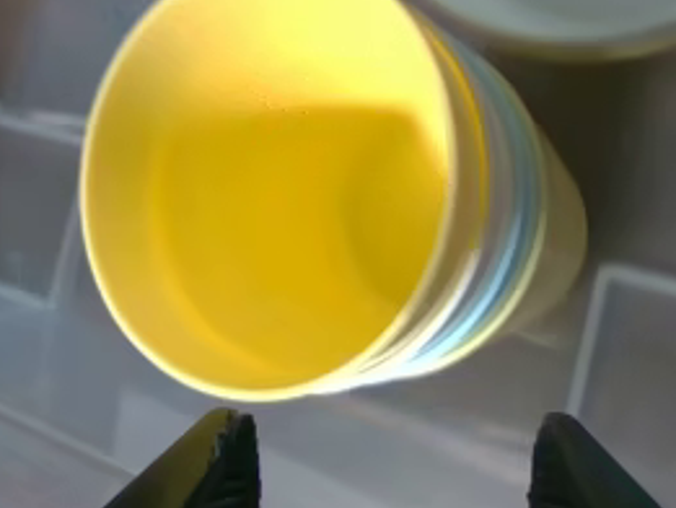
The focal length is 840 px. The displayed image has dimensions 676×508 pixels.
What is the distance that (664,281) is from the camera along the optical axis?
24.4 centimetres

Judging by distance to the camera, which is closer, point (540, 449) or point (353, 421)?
point (540, 449)

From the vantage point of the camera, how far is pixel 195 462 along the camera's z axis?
8.7cm

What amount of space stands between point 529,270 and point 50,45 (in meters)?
0.269

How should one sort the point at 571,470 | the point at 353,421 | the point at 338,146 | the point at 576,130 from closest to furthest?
the point at 571,470
the point at 338,146
the point at 576,130
the point at 353,421

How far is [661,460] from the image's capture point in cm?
24.4

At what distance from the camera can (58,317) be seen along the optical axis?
0.352 meters

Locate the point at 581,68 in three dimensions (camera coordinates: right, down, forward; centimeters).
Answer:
(7.7, -5.8, 25.6)

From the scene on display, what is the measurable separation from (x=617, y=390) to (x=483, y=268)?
4.87 inches

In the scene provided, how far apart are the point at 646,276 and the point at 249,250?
0.414 feet

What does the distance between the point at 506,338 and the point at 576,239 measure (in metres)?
0.044

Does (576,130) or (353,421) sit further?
(353,421)

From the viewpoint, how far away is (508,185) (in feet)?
0.494

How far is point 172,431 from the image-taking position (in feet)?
1.067

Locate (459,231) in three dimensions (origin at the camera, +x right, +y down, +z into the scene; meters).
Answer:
(0.020, -0.004, 0.134)

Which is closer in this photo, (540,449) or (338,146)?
(540,449)

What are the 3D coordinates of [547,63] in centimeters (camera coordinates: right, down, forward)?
(6.7, -6.1, 26.1)

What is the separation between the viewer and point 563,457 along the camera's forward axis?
0.083 metres

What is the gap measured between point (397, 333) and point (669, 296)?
0.139 m

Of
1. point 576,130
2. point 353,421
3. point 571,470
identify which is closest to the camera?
point 571,470

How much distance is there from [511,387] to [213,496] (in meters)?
0.189

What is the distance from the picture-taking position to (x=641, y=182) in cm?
24.9

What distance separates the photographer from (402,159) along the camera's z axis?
195 millimetres
